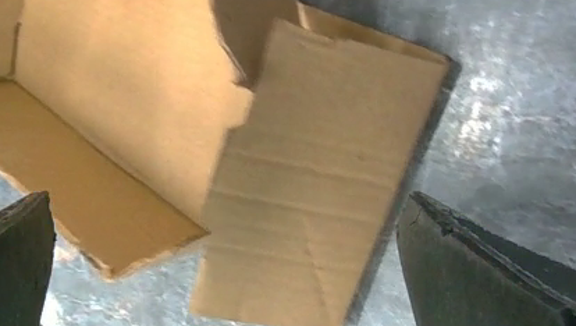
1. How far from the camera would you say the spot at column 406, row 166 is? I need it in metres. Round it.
0.17 m
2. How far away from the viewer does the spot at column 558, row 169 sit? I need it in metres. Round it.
0.15 m
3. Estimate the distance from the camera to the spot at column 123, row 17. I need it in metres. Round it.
0.24 m
